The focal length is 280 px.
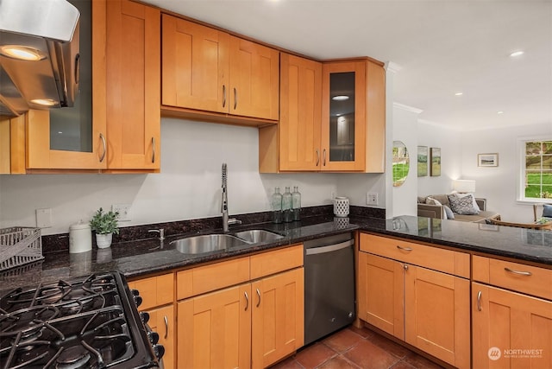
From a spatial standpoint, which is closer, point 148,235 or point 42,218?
point 42,218

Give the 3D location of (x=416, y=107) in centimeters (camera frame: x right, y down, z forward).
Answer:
(216, -119, 430)

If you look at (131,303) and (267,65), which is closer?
(131,303)

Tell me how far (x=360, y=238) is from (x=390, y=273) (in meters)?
0.35

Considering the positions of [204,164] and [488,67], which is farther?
[488,67]

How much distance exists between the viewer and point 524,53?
7.63 feet

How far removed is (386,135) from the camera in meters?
2.65

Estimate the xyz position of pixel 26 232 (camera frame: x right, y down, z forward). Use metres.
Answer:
(-1.25, 0.24, 1.39)

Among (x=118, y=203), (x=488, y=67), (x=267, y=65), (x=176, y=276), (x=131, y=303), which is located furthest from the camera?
(x=488, y=67)

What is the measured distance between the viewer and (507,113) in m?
4.86

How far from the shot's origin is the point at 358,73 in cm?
247

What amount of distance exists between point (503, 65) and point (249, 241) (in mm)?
2816

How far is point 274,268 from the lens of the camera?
5.93ft

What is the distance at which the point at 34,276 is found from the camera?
124cm

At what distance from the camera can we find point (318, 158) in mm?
2490

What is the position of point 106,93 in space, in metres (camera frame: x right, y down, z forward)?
(-0.93, -0.50, 1.53)

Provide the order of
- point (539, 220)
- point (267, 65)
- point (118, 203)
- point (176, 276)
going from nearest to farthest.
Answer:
point (176, 276) → point (118, 203) → point (267, 65) → point (539, 220)

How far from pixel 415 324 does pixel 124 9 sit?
8.98 feet

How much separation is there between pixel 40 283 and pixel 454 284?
220 centimetres

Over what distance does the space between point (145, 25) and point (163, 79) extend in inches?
12.0

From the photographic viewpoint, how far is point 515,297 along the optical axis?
1.52 m

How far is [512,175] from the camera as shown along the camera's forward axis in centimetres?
616

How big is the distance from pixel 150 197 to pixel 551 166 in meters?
7.74
